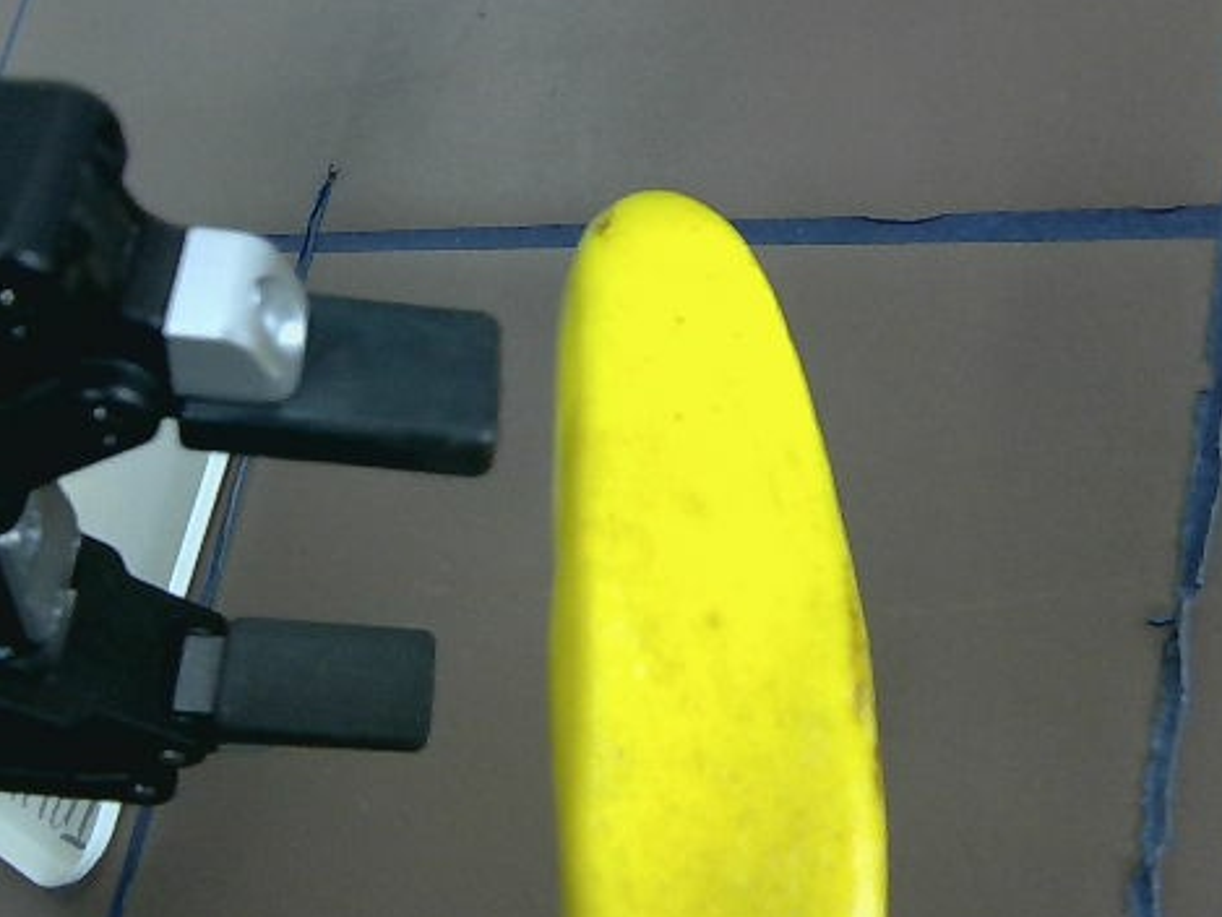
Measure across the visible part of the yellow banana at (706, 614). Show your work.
Real size ≈ 3.4 cm
Edge pixels: (553, 619), (860, 609)
Size in pixels = √((860 − 553)² + (619 − 609)²) = 307 px
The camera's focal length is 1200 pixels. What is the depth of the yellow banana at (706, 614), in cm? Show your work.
Depth = focal length × real size ÷ size in pixels = 1200 × 3.4 ÷ 307 = 13.3 cm
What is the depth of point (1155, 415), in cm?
32.8
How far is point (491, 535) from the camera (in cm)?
45.9
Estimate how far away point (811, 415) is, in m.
0.144
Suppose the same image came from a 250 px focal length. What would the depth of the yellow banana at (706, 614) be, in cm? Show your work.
Depth = focal length × real size ÷ size in pixels = 250 × 3.4 ÷ 307 = 2.8 cm
